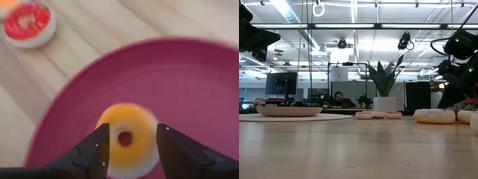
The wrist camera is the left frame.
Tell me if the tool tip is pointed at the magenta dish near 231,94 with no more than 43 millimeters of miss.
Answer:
No.
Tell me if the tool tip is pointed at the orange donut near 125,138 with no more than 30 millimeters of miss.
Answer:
Yes.
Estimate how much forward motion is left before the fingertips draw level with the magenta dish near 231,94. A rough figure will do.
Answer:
Roughly 29 millimeters ahead of the tips.
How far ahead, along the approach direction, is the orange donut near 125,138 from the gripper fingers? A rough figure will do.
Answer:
That'd be 12 millimeters.
